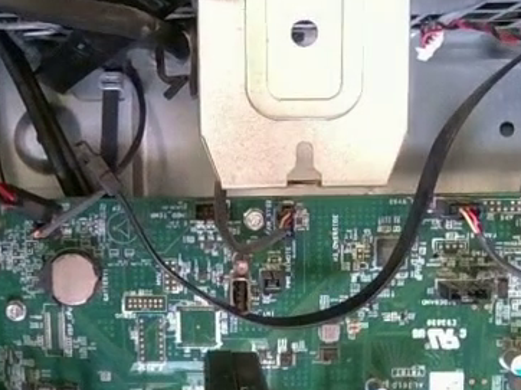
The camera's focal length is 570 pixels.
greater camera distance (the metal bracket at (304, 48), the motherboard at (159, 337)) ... The motherboard.
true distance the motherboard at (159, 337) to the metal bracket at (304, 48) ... 5.3 inches.
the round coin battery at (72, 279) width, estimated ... 0.8 inches.
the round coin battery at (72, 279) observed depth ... 8.6 inches.
